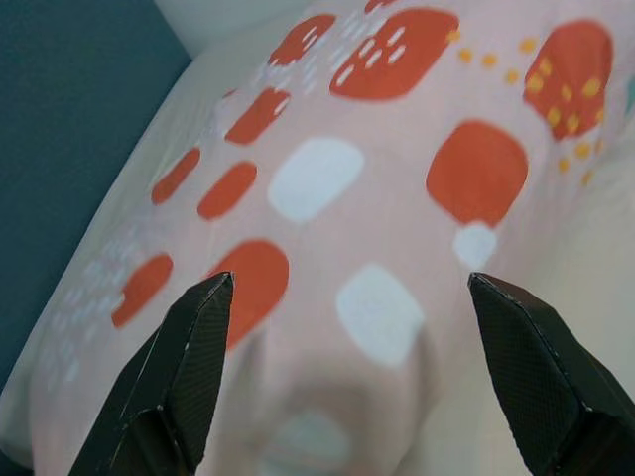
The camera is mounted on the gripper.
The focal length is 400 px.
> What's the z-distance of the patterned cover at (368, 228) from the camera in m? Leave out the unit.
0.192
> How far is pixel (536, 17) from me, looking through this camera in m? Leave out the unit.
0.240
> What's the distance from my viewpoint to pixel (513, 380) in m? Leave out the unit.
0.088
